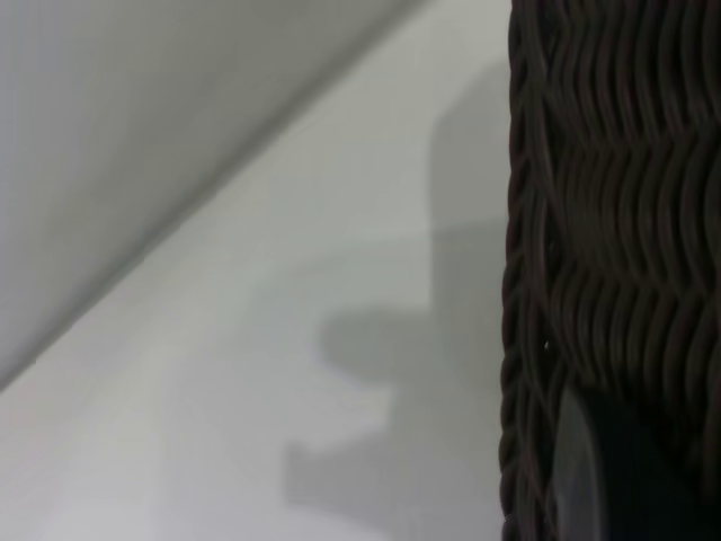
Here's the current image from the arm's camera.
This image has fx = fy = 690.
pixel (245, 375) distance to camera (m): 0.354
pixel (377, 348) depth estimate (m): 0.345
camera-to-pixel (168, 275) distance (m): 0.372
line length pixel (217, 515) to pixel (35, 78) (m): 0.217
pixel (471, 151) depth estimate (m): 0.356
